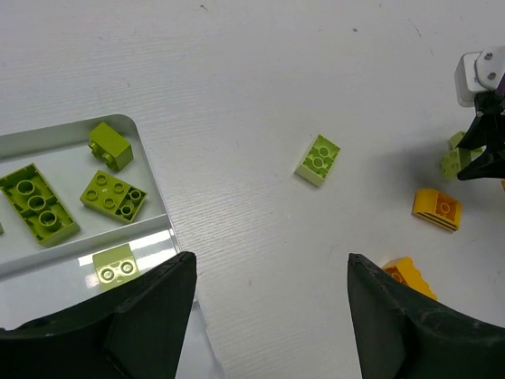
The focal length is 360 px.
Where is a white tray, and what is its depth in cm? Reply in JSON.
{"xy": [42, 280], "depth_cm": 29.9}
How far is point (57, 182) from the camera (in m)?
0.32
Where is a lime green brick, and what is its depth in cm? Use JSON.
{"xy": [111, 197], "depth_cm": 31.5}
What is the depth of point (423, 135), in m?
0.48
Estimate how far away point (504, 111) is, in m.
0.33
